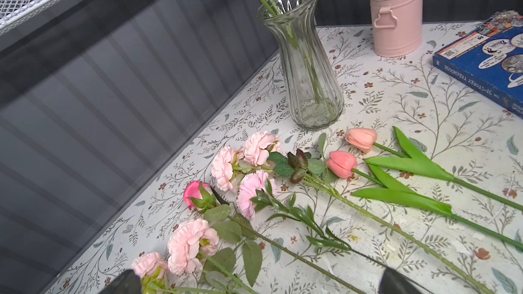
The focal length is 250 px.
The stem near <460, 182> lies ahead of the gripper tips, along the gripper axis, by 19 cm.
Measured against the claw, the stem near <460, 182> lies right.
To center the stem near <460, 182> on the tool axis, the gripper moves 25 cm to the right and 9 cm down.
